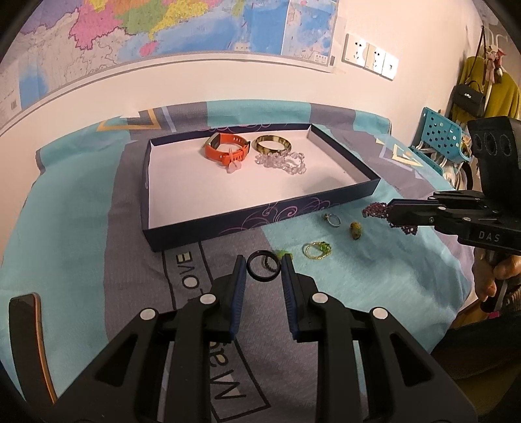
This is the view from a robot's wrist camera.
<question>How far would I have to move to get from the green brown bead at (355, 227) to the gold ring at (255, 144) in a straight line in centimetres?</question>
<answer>Roughly 20.0 cm.</answer>
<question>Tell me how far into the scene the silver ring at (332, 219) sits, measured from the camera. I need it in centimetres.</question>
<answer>Roughly 22.4 cm.</answer>
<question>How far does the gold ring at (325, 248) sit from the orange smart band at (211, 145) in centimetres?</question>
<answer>Roughly 20.5 cm.</answer>
